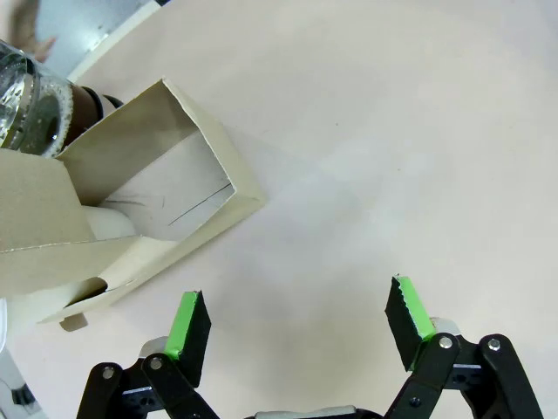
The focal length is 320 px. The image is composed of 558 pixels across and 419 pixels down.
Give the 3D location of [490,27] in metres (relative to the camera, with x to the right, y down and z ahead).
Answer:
(0.206, -0.181, 0.219)

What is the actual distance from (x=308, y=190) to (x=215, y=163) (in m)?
0.077

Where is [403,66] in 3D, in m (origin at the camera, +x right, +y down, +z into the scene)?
(0.104, -0.123, 0.231)

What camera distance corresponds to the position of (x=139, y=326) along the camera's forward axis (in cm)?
25.1

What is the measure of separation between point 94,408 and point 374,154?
22.9cm

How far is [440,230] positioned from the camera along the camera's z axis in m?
0.221

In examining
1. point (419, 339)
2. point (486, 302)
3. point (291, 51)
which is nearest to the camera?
point (419, 339)

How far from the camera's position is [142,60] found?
0.268 meters

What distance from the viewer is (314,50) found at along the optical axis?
0.796 feet

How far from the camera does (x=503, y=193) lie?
0.700 feet

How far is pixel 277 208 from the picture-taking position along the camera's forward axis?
0.239 m

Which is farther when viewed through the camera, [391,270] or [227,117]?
[227,117]

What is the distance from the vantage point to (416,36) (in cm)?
23.0

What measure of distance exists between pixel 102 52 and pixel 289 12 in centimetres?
152.8

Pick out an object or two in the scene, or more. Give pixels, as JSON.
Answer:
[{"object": "carrier", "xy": [205, 153]}]

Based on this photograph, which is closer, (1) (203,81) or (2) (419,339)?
(2) (419,339)

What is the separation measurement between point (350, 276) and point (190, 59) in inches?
9.15

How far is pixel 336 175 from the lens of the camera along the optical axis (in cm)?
23.4
